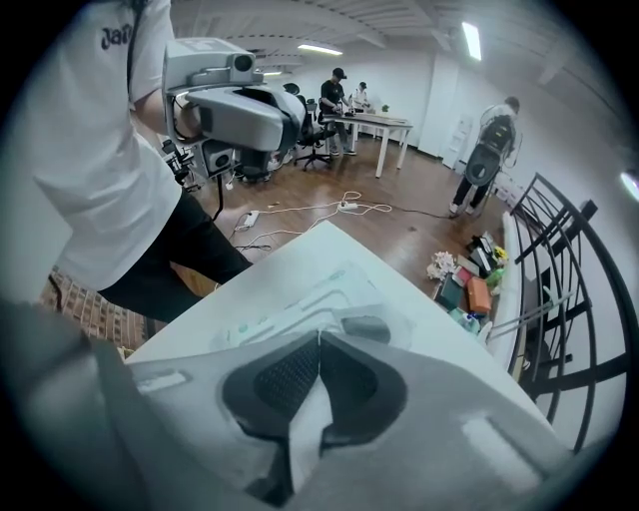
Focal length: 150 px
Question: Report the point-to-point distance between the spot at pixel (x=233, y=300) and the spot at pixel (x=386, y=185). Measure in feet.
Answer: 7.6 ft.

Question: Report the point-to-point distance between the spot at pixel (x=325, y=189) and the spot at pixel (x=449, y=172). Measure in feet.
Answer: 10.0 ft.

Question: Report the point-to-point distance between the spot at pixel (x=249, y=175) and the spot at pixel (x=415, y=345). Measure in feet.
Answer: 8.8 ft.

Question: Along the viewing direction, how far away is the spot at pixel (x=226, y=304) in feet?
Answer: 0.7 ft.

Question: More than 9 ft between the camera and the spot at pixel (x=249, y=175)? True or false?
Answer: False.

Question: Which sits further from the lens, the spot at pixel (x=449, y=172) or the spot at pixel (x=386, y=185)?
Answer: The spot at pixel (x=449, y=172).

